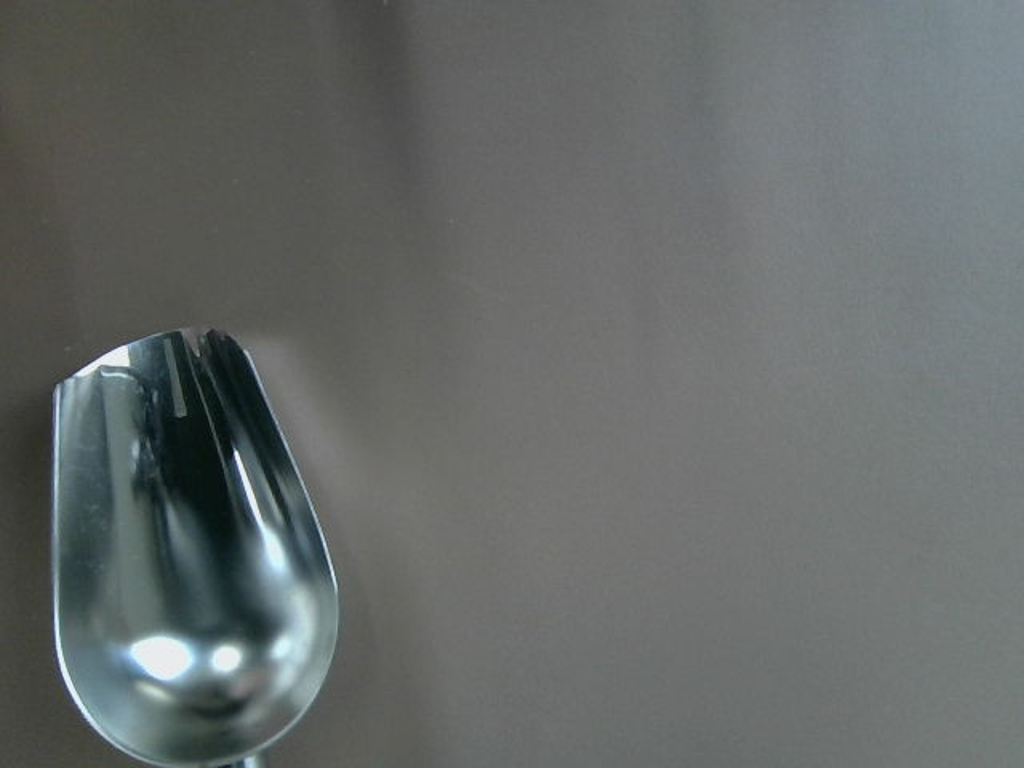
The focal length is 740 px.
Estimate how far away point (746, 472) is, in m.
0.288
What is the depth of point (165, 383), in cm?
26.5
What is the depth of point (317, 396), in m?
0.281
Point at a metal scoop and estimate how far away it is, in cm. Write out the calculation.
Pixel: (197, 592)
Endpoints: (53, 548), (325, 548)
Size in pixels = 325 - 53 = 272 px
Physical size ≈ 9.3 cm
Distance = focal length * physical size / size in pixels = 740 * 9.3 / 272 = 25.3 cm
